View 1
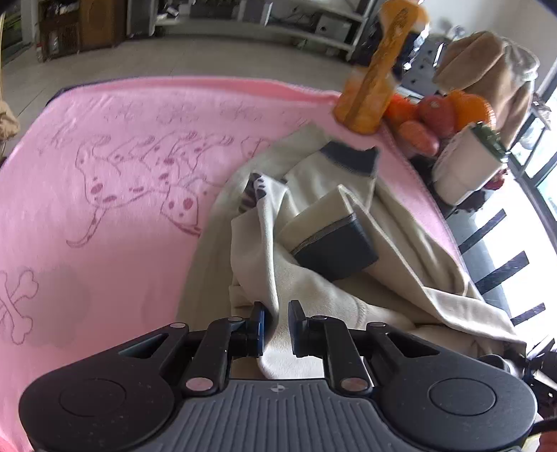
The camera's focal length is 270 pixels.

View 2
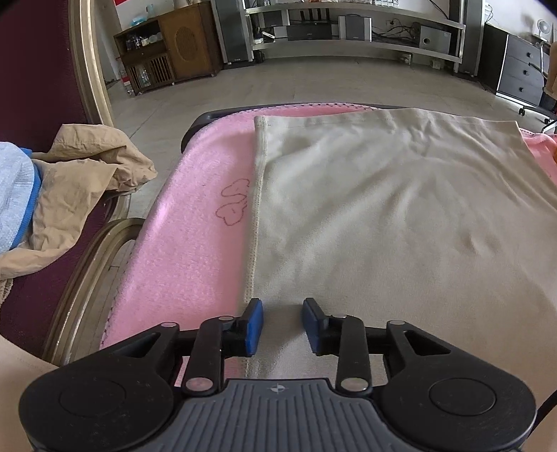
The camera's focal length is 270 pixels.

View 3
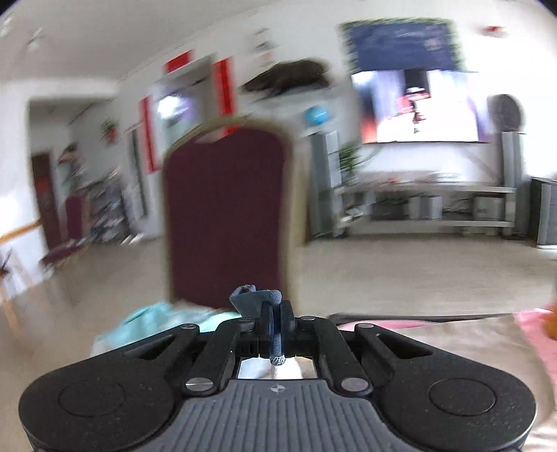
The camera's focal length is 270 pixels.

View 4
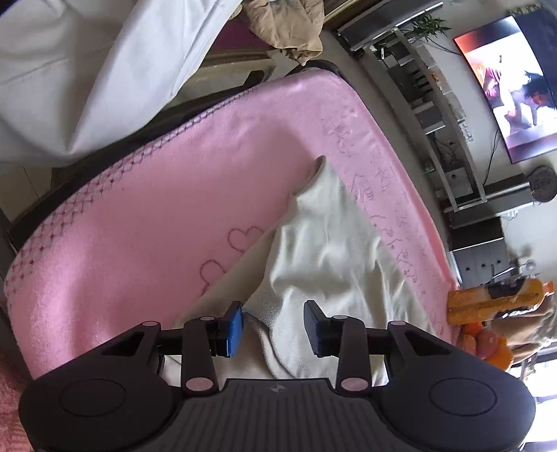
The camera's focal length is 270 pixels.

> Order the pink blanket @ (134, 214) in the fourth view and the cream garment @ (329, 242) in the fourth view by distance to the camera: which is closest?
The pink blanket is the nearer one.
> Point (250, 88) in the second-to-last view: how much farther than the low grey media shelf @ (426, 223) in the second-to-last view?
The gap is 0.300 meters.
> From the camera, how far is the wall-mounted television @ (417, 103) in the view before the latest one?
Depth: 1.880 meters.
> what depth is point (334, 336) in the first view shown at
Point (334, 336) in the first view shown sits about 0.084 meters away.
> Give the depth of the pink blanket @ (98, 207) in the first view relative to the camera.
I'd say 0.244 meters.
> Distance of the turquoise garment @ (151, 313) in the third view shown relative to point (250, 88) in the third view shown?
Looks like 2.388 meters.
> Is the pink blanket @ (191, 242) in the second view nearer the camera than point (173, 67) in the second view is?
yes
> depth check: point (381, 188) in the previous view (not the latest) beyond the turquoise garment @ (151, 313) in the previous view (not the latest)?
yes
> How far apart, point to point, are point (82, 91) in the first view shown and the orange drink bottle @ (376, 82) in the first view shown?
Straight line: 0.532 meters.
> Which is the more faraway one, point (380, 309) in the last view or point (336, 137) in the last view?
Point (336, 137) in the last view is further.
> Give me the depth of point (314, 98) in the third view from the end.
Roughly 1.241 meters.
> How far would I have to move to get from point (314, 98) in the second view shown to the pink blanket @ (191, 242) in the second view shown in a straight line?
Somewhere around 1.262 meters.
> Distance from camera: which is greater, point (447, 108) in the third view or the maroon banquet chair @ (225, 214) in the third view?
Farther: point (447, 108) in the third view
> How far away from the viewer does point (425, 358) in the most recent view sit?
Point (425, 358) in the most recent view sits about 0.062 meters away.
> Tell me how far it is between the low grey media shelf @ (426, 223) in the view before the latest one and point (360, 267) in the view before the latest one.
approx 0.777 meters
